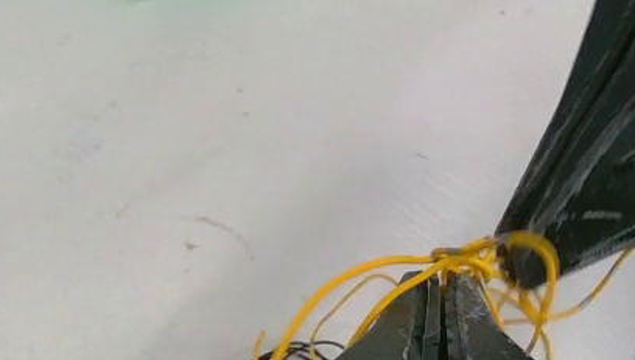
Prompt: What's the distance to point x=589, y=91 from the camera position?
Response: About 14.8 cm

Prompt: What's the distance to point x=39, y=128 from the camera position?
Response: About 36.1 cm

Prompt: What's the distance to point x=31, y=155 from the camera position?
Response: About 35.3 cm

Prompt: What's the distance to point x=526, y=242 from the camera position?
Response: About 15.0 cm

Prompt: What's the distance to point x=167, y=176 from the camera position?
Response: About 36.0 cm

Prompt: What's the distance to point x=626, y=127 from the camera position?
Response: About 14.4 cm

